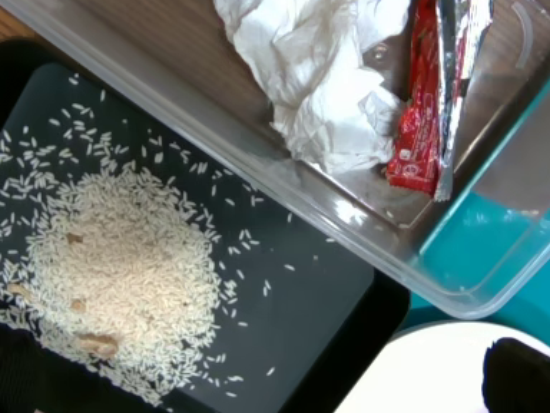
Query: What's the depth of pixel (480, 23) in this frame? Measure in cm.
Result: 22.4 centimeters
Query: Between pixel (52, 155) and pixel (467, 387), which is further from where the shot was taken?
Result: Pixel (467, 387)
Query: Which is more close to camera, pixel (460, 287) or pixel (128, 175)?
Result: Pixel (460, 287)
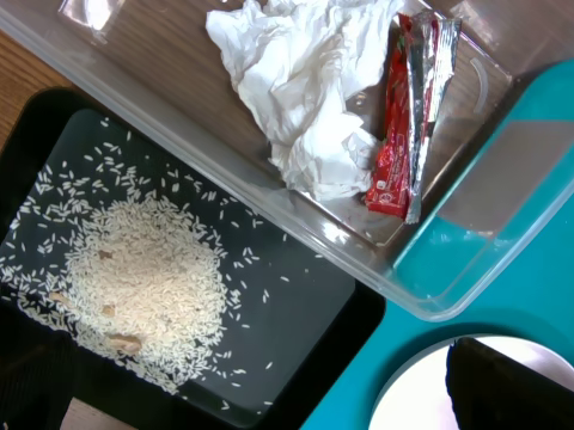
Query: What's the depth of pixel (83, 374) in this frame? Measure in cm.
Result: 29.2 centimeters
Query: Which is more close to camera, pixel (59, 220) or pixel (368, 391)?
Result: Pixel (59, 220)
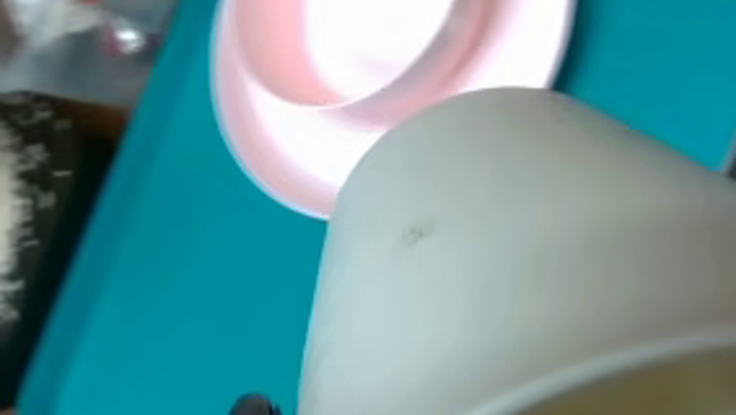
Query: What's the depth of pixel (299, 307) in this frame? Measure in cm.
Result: 39.7 centimeters
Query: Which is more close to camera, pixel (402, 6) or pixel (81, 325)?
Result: Pixel (402, 6)
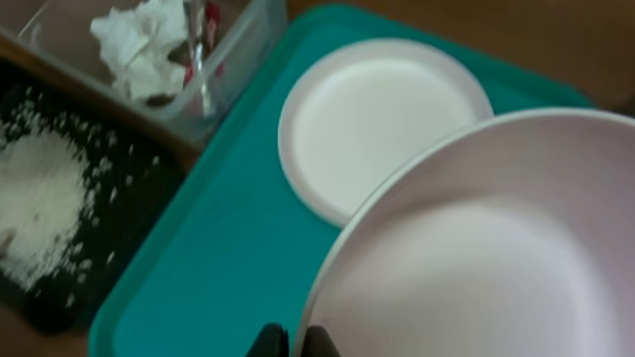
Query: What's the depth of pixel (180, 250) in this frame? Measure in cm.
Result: 40.4 centimeters
